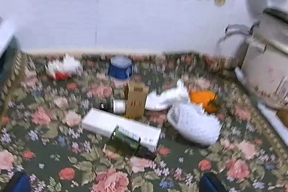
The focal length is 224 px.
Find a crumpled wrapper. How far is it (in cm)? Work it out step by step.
Location: (63, 66)
Opposite edges: (47, 72), (80, 62)
Apparent size = √((80 − 47)² + (72 − 62)²) = 34 px
Actual size ≈ 9.3 cm
Depth = focal length × actual size ÷ apparent size = 224 × 9.3 ÷ 34 = 61.3 cm
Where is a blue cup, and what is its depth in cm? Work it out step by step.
Location: (120, 66)
Opposite edges: (109, 66), (131, 68)
Apparent size = √((131 − 109)² + (68 − 66)²) = 22 px
Actual size ≈ 6.4 cm
Depth = focal length × actual size ÷ apparent size = 224 × 6.4 ÷ 22 = 65.2 cm
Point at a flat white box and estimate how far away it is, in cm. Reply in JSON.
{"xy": [110, 123], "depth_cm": 45.6}
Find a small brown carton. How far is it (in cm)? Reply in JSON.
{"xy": [136, 96], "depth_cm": 45.9}
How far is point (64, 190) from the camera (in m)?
0.348
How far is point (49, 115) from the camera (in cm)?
48.7
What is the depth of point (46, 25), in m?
0.600
